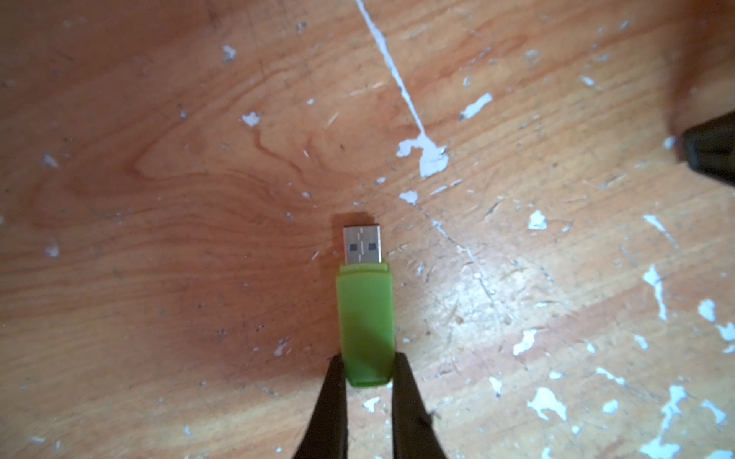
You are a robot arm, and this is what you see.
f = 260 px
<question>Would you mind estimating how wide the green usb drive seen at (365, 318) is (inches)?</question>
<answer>0.7 inches</answer>
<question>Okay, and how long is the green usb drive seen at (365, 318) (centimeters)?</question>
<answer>5.2 centimeters</answer>
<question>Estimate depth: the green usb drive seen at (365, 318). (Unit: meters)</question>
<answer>0.086 meters</answer>
